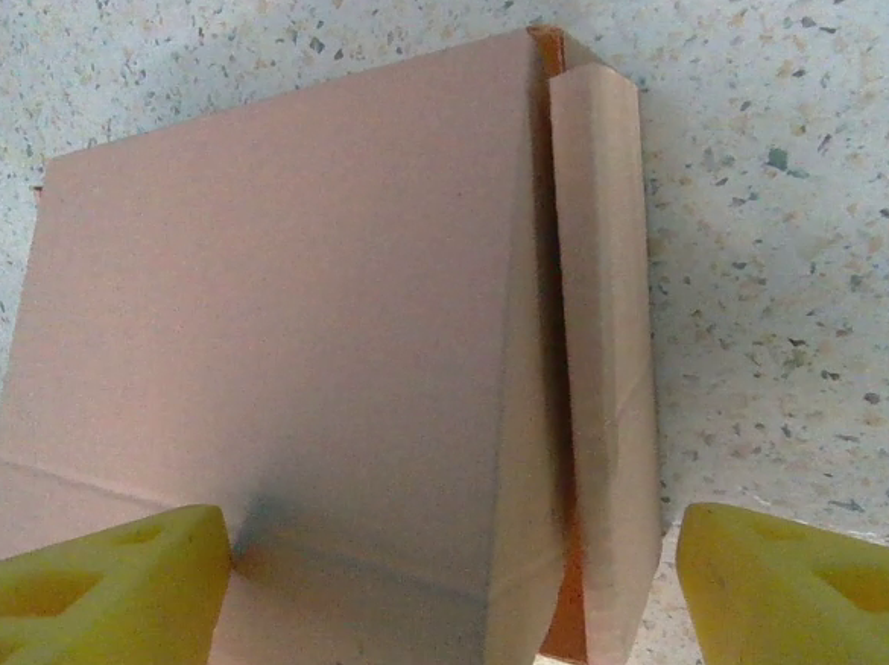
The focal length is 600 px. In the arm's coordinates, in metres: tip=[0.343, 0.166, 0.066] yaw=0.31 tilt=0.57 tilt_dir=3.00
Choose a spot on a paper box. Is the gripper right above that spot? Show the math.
Paper box: at (291, 313)
Going straight down, the gripper lands at: (451, 533)
Offset right in the image ≈ -0.032 m
Offset up in the image ≈ 0.031 m
Image right, in the arm's axes = (cos(yaw), sin(yaw)) = (cos(0.31), sin(0.31)) = (0.952, 0.305)
Image up, in the arm's axes = (-sin(yaw), cos(yaw)) = (-0.305, 0.952)
Move = offset right × image right + offset up × image up = -0.032 × (0.952, 0.305) + 0.031 × (-0.305, 0.952) = (-0.040, 0.020) m
Goal = tip + move = (0.343, 0.166) + (-0.040, 0.020) = (0.303, 0.186) m
Distance to move = √((-0.040)² + 0.020²) = 0.045 m
Lined up (within 0.02 m)? 0.045 ≥ 0.02, so no
